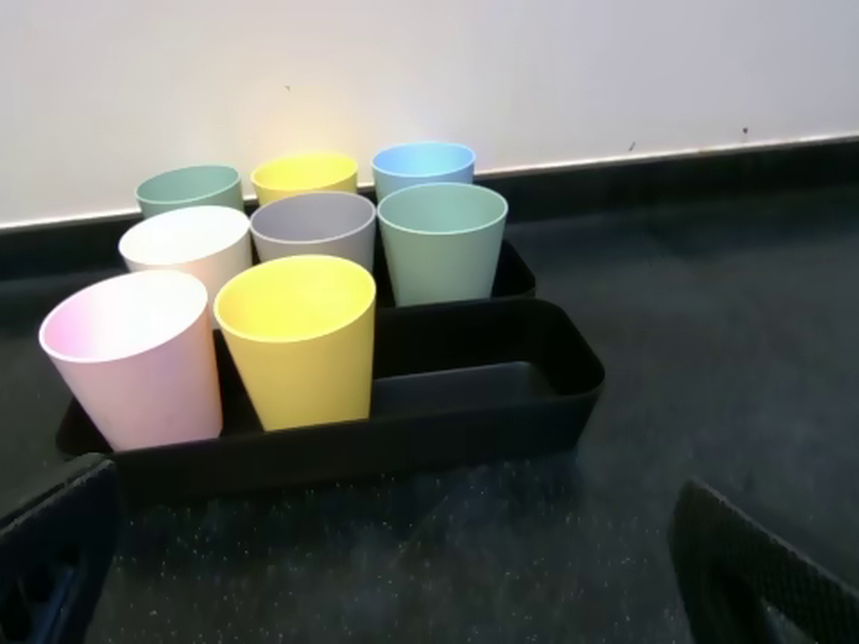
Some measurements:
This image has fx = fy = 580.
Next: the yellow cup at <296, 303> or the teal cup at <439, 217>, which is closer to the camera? yellow cup
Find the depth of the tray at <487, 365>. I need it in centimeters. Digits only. 36.4
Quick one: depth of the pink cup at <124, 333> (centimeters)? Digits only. 31.0
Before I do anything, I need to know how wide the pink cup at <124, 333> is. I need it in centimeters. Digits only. 7.0
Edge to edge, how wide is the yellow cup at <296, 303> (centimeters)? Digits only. 6.7
